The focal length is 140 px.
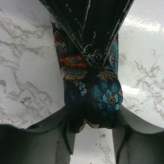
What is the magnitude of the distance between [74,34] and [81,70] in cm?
3.0

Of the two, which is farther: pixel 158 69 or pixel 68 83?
pixel 158 69

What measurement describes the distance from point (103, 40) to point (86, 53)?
0.060ft

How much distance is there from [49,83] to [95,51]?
6.6 cm

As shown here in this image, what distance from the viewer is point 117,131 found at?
0.095 metres

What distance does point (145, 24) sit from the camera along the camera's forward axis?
0.135 metres

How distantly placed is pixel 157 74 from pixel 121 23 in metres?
0.086

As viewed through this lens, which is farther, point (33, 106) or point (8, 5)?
point (33, 106)

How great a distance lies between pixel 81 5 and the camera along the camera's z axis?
0.088 m

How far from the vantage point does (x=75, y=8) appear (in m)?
0.090

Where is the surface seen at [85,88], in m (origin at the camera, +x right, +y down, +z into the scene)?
(0.003, 0.005, 0.107)

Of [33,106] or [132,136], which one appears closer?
[132,136]

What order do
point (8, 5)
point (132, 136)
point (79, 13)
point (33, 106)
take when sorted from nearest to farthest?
1. point (132, 136)
2. point (79, 13)
3. point (8, 5)
4. point (33, 106)

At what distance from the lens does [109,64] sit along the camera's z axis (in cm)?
12.4

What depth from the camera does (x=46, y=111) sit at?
0.161m

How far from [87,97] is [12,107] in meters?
0.099

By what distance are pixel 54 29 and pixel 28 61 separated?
1.67 inches

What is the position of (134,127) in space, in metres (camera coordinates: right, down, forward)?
(0.027, 0.023, 0.068)

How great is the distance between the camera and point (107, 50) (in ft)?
0.364

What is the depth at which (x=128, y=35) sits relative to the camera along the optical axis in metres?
0.138

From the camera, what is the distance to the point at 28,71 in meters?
0.149

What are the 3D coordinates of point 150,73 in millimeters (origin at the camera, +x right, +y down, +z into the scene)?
(77, -10, 148)

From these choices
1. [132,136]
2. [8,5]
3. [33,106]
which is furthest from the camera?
[33,106]
